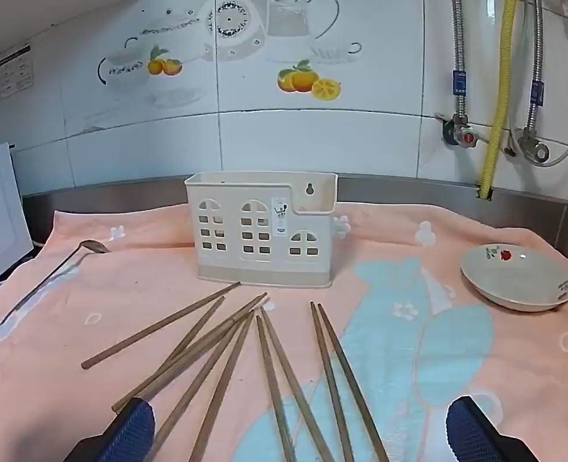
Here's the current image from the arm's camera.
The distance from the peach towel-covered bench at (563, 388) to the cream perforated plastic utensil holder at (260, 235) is 15.8 in.
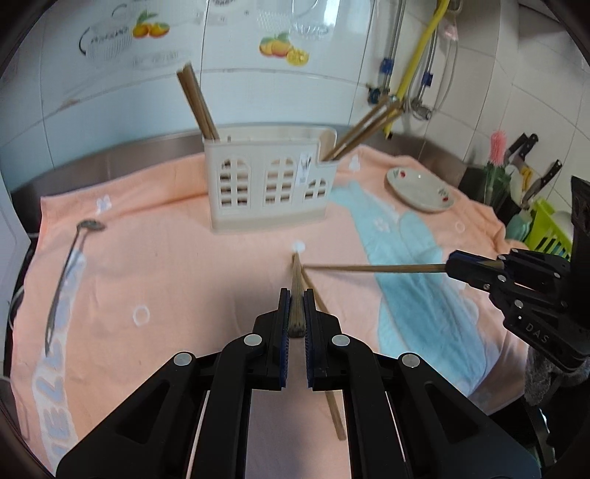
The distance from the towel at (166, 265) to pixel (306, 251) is 7.7 in.
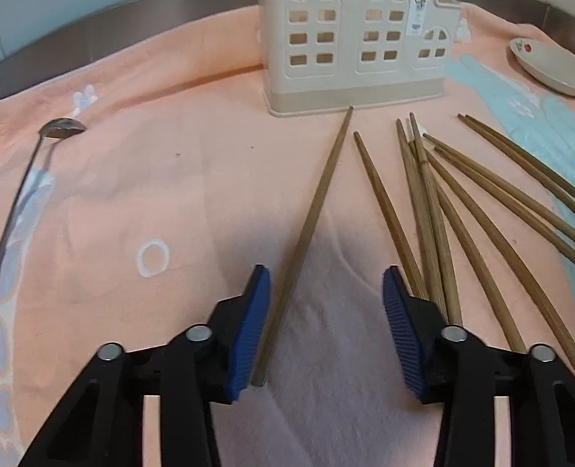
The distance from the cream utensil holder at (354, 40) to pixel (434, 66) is 3.9 in.
